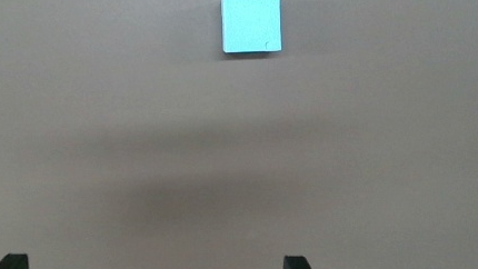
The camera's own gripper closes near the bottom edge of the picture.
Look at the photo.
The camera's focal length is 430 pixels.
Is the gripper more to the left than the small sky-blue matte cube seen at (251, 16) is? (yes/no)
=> yes
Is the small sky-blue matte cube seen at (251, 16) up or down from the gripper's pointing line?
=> For pointing at the small sky-blue matte cube seen at (251, 16), the required vertical shift in the gripper's frame is up.
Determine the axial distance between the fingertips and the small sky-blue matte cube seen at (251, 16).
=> The remaining forward travel before the fingers are even with the small sky-blue matte cube seen at (251, 16) is 0.303 meters.
